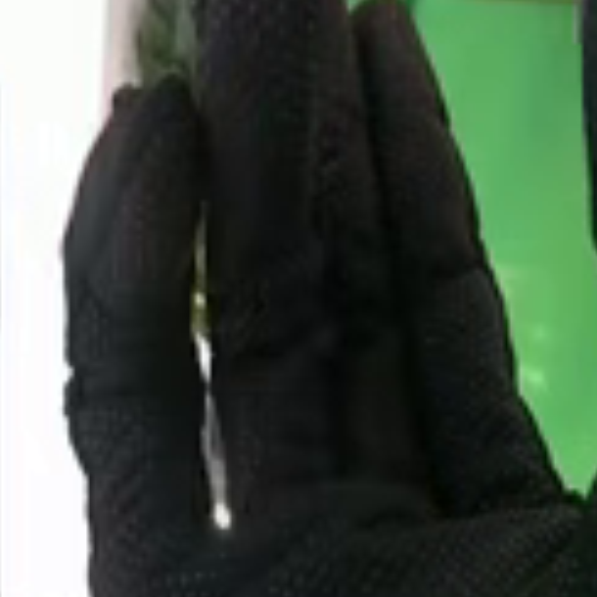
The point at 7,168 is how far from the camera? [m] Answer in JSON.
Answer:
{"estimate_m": 3.0}
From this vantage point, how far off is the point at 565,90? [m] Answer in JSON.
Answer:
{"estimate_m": 1.1}
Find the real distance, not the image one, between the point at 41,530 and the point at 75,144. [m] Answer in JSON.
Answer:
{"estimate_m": 1.2}
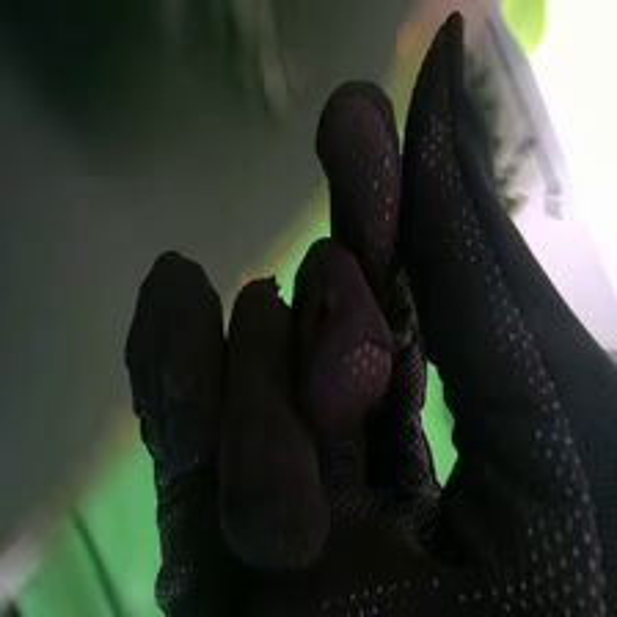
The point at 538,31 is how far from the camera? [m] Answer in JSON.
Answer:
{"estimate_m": 2.3}
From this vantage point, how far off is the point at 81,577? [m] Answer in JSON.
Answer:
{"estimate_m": 1.2}
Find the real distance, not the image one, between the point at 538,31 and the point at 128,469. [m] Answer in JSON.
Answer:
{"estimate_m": 3.0}
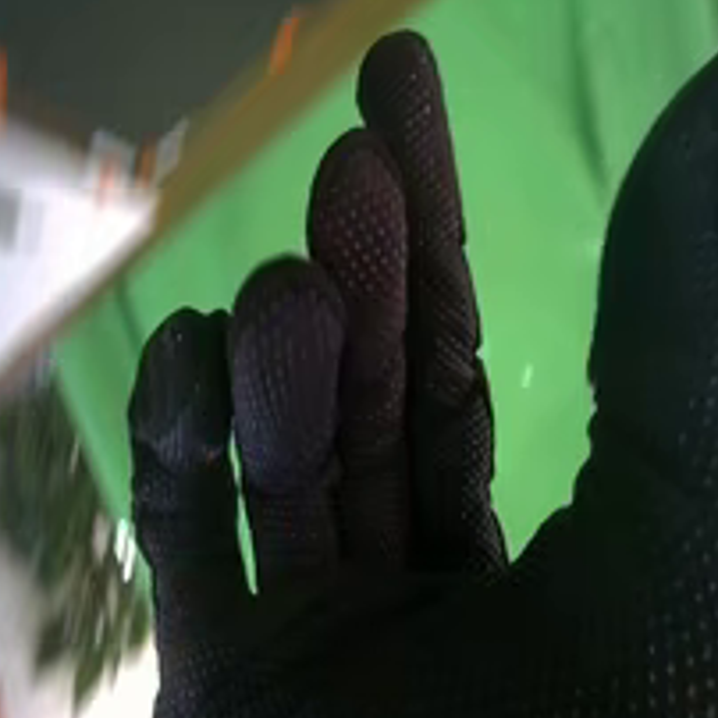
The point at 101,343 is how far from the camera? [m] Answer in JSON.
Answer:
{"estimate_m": 1.2}
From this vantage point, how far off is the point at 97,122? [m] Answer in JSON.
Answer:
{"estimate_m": 0.2}
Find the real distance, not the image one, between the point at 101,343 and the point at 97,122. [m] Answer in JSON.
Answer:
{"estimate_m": 1.2}
